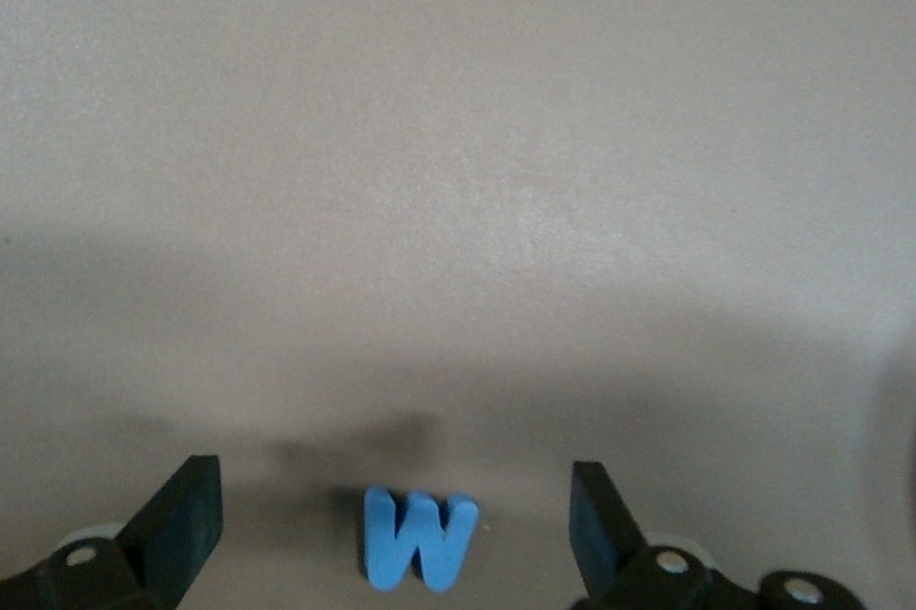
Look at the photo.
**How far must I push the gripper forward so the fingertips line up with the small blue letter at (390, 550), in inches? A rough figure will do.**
1

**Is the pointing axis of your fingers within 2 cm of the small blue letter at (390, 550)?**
no

